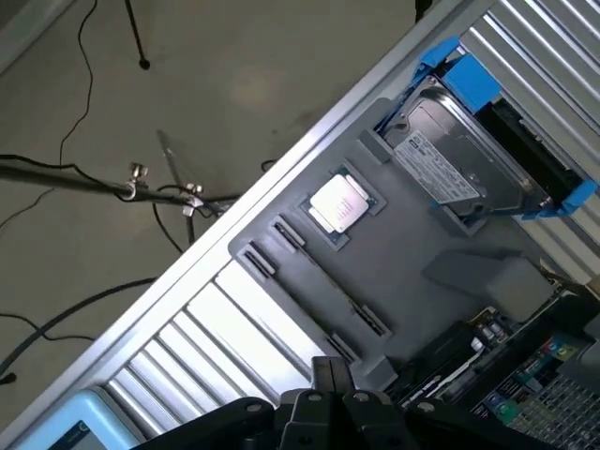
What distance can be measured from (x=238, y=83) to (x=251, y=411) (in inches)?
50.15

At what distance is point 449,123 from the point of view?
20.8 centimetres

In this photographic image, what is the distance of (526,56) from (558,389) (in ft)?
0.98

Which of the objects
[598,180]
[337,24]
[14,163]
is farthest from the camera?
[337,24]

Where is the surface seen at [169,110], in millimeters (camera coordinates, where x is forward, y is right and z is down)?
(1238, -439, -402)

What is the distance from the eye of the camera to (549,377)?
29.6 centimetres

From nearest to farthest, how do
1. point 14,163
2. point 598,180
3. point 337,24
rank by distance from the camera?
1. point 14,163
2. point 598,180
3. point 337,24

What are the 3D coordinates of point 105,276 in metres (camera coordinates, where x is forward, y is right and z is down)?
(1.241, -0.656, 0.158)

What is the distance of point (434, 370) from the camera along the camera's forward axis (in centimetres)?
27.0

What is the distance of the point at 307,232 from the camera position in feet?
1.12

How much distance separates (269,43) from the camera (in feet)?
4.07

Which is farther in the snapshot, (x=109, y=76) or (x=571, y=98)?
(x=109, y=76)

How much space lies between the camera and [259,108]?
1.24 m

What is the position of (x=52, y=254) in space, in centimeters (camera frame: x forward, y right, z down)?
(124.9, -84.2, 8.6)

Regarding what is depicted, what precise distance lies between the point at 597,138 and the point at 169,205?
1.14 m

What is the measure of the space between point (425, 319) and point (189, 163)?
1.06m

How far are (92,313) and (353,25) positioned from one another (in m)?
1.31

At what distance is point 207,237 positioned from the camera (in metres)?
0.35

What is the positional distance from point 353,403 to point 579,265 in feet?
1.15

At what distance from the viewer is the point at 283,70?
1238 mm

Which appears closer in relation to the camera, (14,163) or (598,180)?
(14,163)

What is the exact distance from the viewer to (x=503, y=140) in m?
0.19

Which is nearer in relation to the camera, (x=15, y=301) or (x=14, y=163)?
(x=14, y=163)
